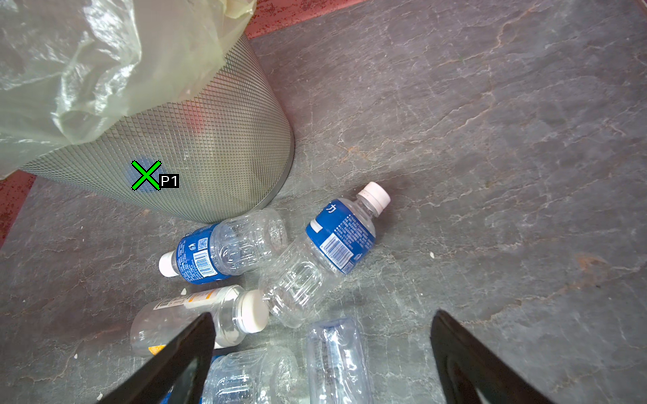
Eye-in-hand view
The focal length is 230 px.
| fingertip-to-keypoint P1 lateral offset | Left: 156 mm. |
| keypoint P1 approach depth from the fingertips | 133 mm. |
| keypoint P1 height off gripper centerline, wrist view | Up: 10 mm. |
